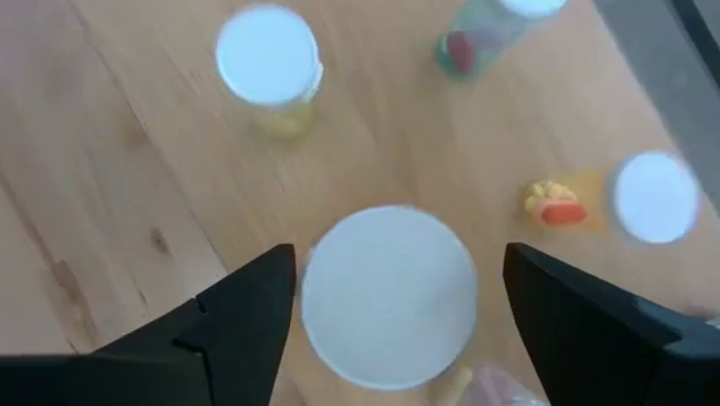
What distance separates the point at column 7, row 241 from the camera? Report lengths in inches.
11.4 in.
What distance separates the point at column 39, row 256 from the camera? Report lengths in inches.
11.5 in.
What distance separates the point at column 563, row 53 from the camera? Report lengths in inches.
7.0 in.
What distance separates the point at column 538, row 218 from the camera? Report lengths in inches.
6.6 in.
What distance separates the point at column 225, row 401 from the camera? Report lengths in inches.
2.6 in.
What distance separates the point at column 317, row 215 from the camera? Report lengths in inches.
6.6 in.
